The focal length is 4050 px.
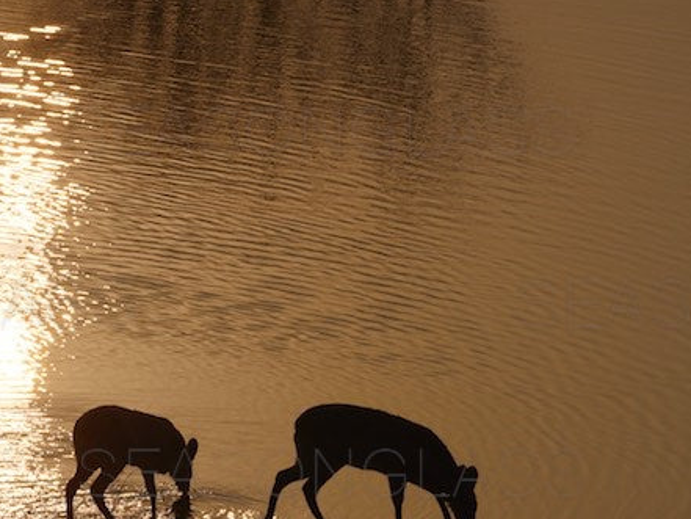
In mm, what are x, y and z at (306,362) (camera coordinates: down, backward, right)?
(1140, -44673, -432)

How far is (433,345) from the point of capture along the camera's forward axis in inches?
1844

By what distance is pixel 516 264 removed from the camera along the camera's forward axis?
174 feet

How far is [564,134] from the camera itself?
6409 centimetres

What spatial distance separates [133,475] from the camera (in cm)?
4113

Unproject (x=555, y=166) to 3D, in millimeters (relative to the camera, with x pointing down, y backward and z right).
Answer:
(-1392, -61157, 3164)

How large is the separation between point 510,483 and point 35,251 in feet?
37.2

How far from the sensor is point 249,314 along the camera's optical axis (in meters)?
47.0

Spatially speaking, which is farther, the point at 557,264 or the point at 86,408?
the point at 557,264

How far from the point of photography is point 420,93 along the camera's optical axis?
68.1 m

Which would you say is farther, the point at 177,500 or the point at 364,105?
the point at 364,105

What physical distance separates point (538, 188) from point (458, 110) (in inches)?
281

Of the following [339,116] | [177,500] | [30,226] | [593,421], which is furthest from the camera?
[339,116]

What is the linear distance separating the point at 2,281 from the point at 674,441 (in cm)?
906

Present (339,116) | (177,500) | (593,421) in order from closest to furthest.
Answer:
(177,500) < (593,421) < (339,116)

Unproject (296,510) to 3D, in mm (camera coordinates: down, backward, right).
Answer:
(2435, -39314, -472)

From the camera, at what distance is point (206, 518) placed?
37467mm

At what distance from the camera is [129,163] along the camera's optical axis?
58.8 meters

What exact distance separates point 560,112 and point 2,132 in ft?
32.4

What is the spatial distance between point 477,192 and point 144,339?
14032 mm

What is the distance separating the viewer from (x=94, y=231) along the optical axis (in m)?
52.4

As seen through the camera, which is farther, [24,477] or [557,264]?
[557,264]

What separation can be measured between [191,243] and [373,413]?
56.0ft
